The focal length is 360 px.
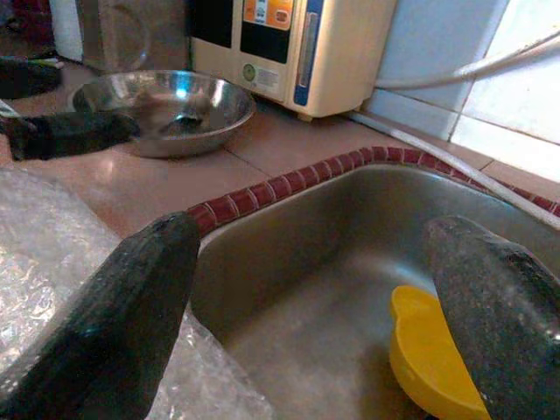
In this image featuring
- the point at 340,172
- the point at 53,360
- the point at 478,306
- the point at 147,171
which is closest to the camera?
the point at 53,360

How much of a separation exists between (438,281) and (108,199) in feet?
0.72

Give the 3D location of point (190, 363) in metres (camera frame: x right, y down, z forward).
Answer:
(-0.027, 0.051, 0.111)

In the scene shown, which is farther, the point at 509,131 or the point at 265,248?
the point at 509,131

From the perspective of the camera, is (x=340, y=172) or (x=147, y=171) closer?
(x=147, y=171)

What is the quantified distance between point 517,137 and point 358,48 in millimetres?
202

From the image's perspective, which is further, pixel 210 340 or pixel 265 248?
pixel 265 248

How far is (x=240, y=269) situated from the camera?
10.98 inches

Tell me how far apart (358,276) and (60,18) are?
529 mm

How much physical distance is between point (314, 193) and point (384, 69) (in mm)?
246

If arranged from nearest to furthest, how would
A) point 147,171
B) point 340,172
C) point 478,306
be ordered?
point 478,306
point 147,171
point 340,172

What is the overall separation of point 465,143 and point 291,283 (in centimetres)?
27.0

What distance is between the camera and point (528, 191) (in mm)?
339

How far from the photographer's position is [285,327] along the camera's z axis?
33.8 cm

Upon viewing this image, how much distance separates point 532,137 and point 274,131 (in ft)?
0.92

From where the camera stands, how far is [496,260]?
2.83 inches

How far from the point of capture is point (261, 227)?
0.918ft

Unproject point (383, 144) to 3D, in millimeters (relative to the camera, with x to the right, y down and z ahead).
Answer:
(120, -66, 388)

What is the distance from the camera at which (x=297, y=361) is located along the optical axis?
0.32 m

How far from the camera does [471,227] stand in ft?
0.28

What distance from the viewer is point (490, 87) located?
387 mm

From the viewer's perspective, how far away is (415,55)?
43.1 centimetres

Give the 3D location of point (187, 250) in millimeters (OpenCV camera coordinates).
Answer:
(-22, 12, 88)
